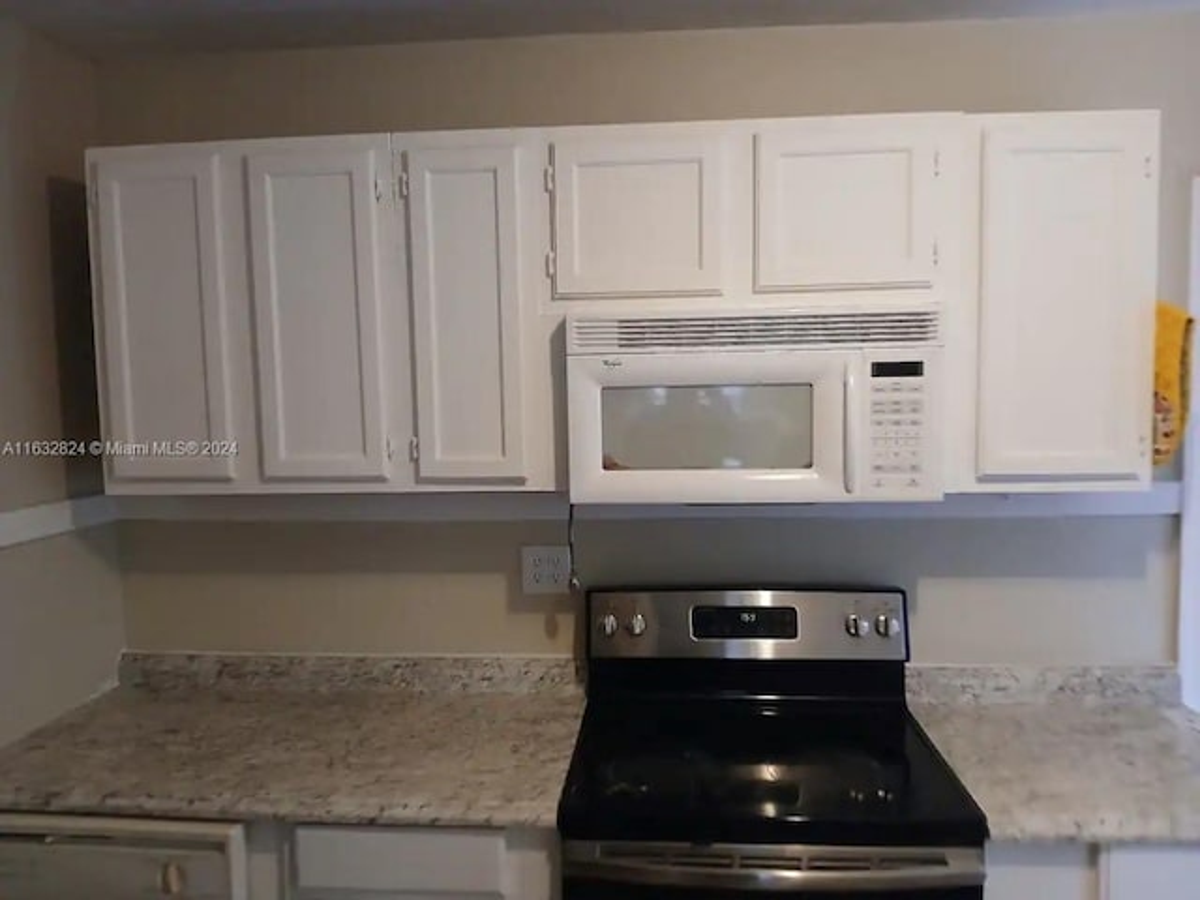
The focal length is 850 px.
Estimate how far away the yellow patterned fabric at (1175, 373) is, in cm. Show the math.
Edges: (1175, 304), (1166, 463)
Actual span ≈ 32.3 cm
Apparent span = √((1175 − 1166)² + (463 − 304)²) = 159 px
Distance from the camera = focal length × actual span ÷ apparent span = 850 × 32.3 ÷ 159 = 172.7 cm
